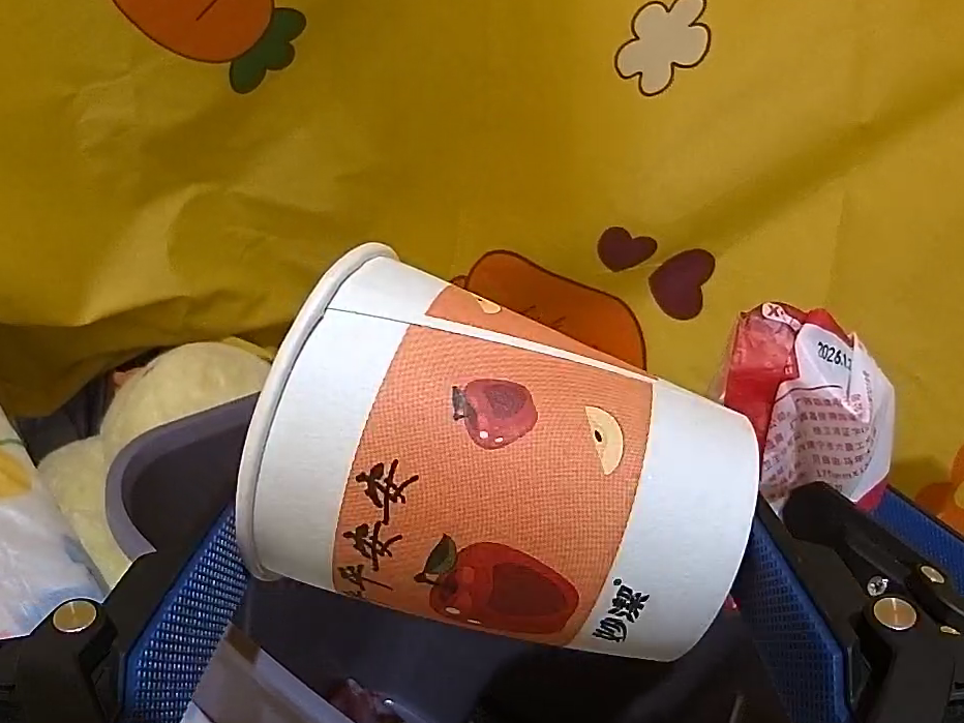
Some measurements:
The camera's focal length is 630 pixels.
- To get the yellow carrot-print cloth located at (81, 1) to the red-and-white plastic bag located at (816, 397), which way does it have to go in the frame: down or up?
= down
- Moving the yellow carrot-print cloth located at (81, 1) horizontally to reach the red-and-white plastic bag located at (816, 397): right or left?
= right
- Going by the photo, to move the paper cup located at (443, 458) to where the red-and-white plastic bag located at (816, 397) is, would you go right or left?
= right
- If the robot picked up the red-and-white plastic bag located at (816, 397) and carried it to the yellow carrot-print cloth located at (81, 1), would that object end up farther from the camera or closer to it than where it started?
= farther
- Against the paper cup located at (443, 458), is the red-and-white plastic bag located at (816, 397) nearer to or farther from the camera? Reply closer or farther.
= farther
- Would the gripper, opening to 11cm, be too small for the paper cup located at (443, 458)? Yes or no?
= No.
